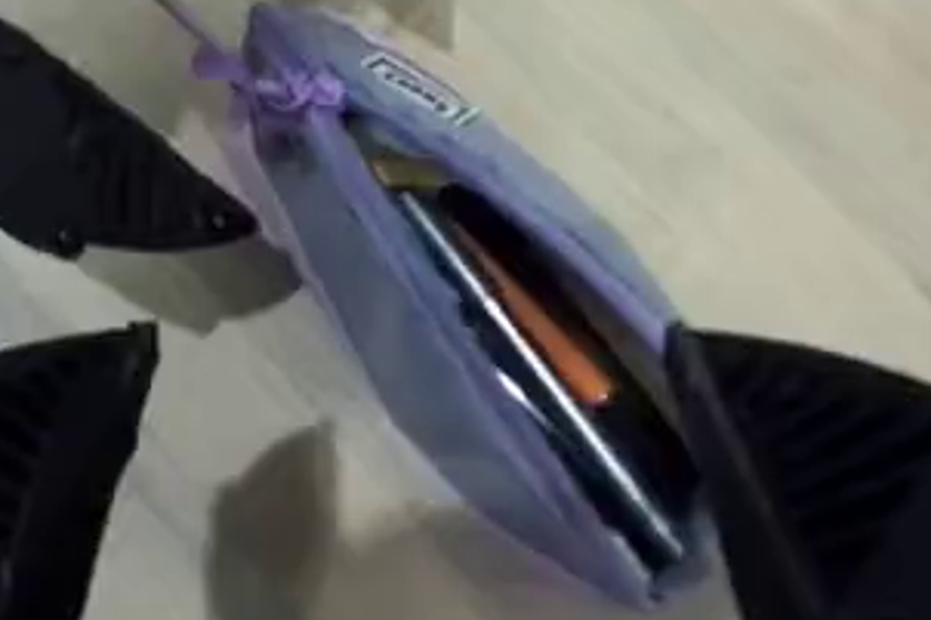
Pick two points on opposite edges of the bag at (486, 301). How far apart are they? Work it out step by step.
Actual size ≈ 22.0 cm
Opposite edges: (257, 6), (700, 576)
Size in pixels = √((700 − 257)² + (576 − 6)²) = 722 px
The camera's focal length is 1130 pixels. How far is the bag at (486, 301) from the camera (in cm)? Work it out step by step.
Depth = focal length × actual size / size in pixels = 1130 × 22.0 / 722 = 34.4 cm
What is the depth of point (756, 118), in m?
0.408
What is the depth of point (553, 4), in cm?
42.1
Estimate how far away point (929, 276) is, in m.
0.394
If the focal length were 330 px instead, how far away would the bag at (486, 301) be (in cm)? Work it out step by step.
Depth = focal length × actual size / size in pixels = 330 × 22.0 / 722 = 10.1 cm
